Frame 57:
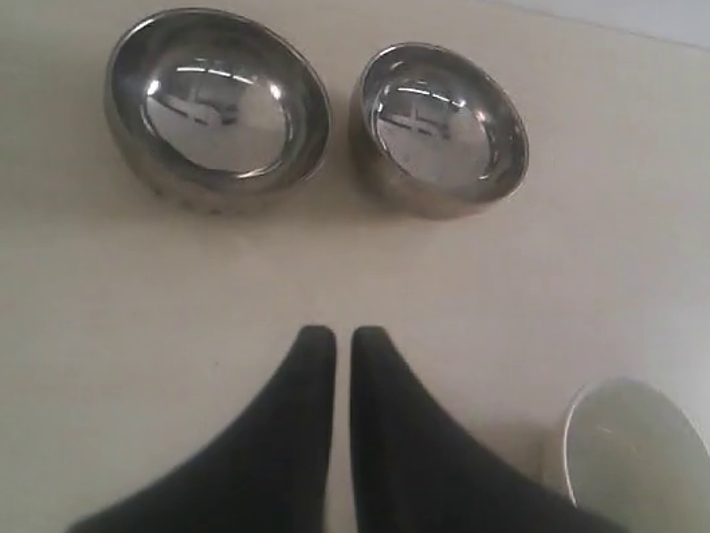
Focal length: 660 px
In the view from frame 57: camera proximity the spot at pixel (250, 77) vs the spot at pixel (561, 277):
The spot at pixel (250, 77).
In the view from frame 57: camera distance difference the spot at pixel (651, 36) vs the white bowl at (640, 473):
10.6 inches.
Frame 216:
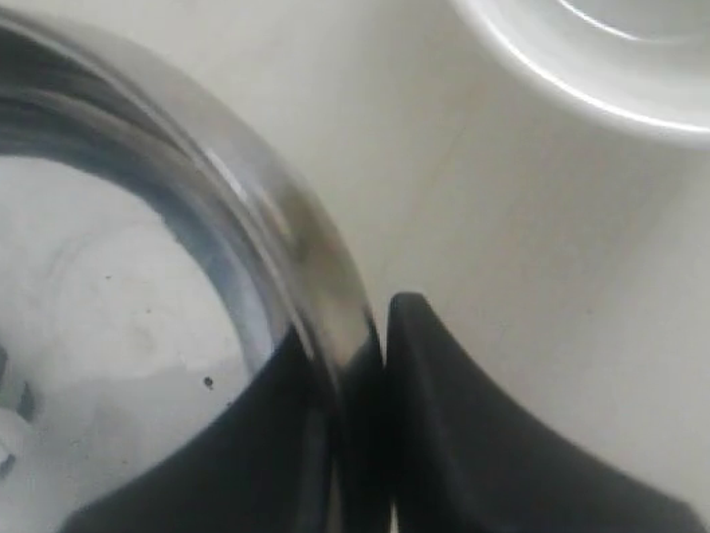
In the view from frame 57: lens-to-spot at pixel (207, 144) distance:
17.0 inches.
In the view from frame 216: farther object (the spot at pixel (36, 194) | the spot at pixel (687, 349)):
The spot at pixel (687, 349).
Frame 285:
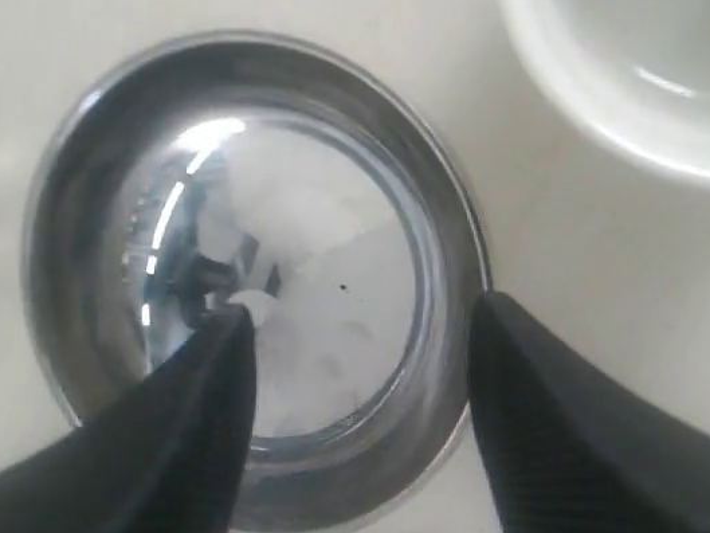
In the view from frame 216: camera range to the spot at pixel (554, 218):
7.0 inches.
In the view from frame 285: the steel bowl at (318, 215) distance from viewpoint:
9.2 inches.
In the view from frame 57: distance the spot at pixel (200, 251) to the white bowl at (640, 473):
13.4 inches.
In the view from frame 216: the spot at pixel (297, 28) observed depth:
7.2 inches.
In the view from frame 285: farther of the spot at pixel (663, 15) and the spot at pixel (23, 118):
The spot at pixel (23, 118).
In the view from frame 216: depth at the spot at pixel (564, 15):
6.6 inches.
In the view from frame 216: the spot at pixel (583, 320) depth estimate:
7.1 inches.
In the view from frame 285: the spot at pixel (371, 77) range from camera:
8.7 inches.
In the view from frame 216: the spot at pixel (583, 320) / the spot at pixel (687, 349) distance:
1.1 inches.
